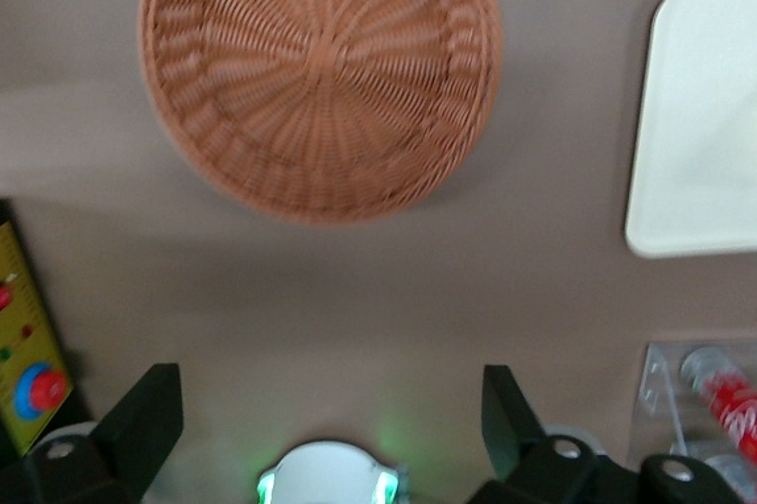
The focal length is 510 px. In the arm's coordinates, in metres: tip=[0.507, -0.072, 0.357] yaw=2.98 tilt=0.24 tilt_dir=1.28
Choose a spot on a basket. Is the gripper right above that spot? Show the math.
Basket: pixel (319, 24)
Going straight down, the gripper lands at: (370, 119)
Gap right in the picture: about -0.043 m
Gap up in the picture: about 0.084 m
Picture right, in the arm's axes = (cos(yaw), sin(yaw)) = (cos(2.98), sin(2.98)) = (-0.987, 0.161)
Picture up, in the arm's axes = (-sin(yaw), cos(yaw)) = (-0.161, -0.987)
Move = gap right * picture right + gap up * picture up = -0.043 * (-0.987, 0.161) + 0.084 * (-0.161, -0.987) = (0.029, -0.090) m
Target = tip + move = (0.507, -0.072) + (0.029, -0.090) = (0.536, -0.162) m
Distance to move = sqrt(0.029^2 + (-0.090)^2) = 0.095 m
Lined up (within 0.02 m)? 0.095 >= 0.02, so no
